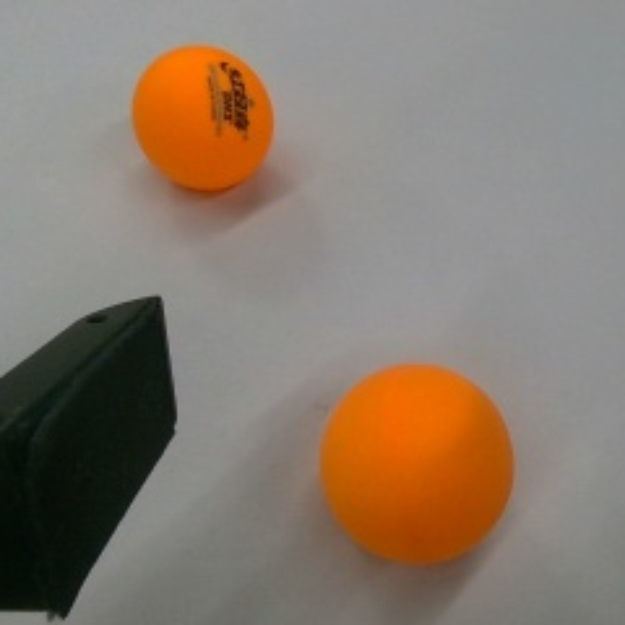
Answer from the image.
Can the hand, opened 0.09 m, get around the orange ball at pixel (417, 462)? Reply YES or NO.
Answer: YES
